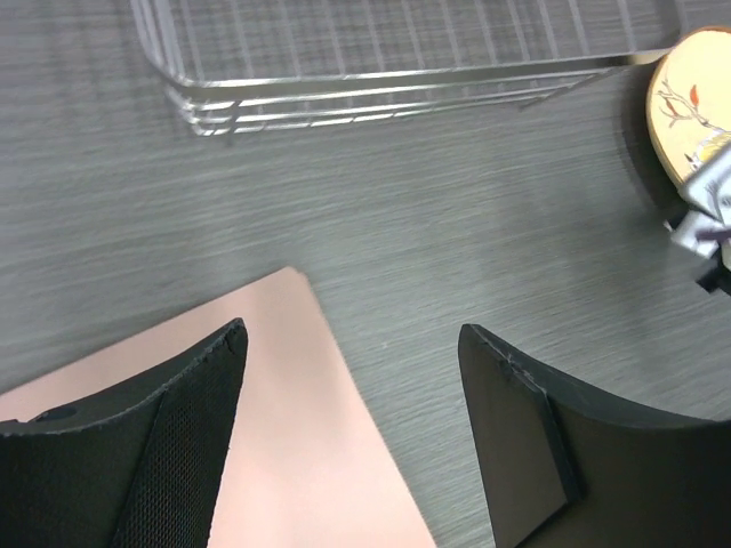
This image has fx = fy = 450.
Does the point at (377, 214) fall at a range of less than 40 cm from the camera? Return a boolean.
true
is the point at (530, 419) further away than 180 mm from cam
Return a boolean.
false
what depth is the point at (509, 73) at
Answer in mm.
about 237 mm
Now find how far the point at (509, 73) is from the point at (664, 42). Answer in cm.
about 29.6 cm
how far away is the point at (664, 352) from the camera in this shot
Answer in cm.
about 38.0 cm
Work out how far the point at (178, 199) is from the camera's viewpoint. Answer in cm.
about 28.0 cm
